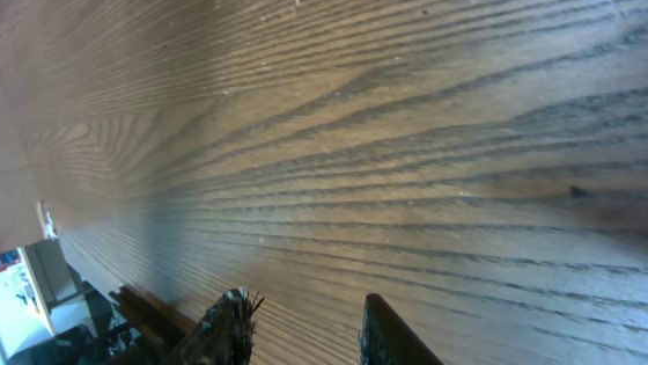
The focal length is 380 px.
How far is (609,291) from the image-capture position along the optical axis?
0.10 metres

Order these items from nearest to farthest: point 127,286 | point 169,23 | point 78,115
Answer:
point 169,23, point 78,115, point 127,286

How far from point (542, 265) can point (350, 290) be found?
8.4cm

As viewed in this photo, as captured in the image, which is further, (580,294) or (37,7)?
(37,7)

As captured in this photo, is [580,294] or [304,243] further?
[304,243]

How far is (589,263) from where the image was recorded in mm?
103

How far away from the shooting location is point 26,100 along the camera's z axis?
0.57 meters

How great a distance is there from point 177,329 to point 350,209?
0.939 ft

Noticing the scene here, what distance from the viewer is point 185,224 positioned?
0.28 meters

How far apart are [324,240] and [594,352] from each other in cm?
10.3

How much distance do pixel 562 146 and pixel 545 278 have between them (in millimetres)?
40

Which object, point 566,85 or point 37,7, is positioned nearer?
point 566,85

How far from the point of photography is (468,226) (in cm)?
12.3

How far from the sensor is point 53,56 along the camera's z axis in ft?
1.31

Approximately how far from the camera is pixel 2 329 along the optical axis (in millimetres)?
3279

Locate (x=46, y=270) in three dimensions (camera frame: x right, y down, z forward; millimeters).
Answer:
(-2378, 755, 3133)

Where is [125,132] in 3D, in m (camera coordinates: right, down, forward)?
(-0.168, -0.042, 0.311)

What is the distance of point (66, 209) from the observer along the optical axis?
59.5 cm

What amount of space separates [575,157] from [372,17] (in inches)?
2.90

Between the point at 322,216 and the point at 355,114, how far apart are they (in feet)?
0.17

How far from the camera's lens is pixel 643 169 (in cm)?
8.9

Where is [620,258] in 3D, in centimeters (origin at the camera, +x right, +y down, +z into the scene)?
(7.5, 1.9, 9.7)

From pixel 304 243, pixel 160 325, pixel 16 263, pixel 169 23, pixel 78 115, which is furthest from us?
pixel 16 263
